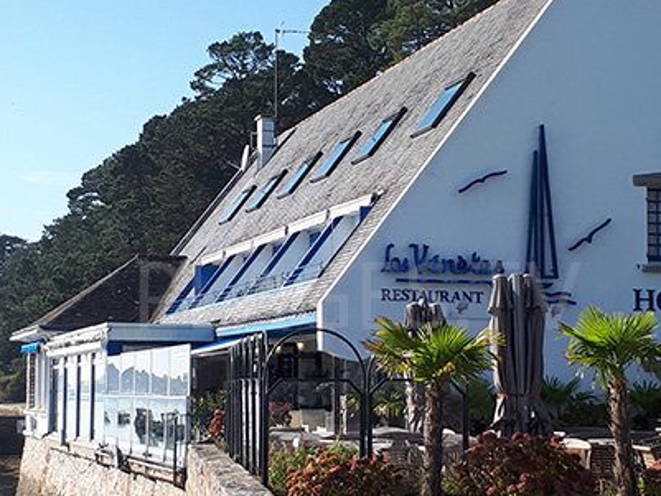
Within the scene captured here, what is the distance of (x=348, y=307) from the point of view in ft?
83.5

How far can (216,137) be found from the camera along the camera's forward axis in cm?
7565

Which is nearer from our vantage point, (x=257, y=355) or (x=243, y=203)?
(x=257, y=355)

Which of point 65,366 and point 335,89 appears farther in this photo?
point 335,89

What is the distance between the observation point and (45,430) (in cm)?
3363

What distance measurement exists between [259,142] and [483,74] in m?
20.9

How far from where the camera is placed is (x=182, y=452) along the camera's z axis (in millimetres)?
18447

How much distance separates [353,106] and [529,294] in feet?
76.9

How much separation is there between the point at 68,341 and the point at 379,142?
8.68 metres

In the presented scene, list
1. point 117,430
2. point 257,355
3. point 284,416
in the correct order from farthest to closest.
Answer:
1. point 284,416
2. point 117,430
3. point 257,355

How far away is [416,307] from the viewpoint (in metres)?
19.6

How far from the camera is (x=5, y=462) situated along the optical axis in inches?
2368

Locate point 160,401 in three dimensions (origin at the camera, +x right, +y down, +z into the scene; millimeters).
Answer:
(-2512, 2268, 19798)

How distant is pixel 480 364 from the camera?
1389 cm

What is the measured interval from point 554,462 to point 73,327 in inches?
1184

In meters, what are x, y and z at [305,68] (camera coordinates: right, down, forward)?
(-1.37, -9.93, 74.11)

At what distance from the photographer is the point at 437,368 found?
538 inches

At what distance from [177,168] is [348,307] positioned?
5055 cm

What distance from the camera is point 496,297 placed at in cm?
1649

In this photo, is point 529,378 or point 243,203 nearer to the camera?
point 529,378

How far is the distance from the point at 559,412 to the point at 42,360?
60.5 ft

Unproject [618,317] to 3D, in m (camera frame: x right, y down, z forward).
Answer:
(3.03, 0.73, 14.03)

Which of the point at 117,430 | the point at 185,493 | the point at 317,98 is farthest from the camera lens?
the point at 317,98
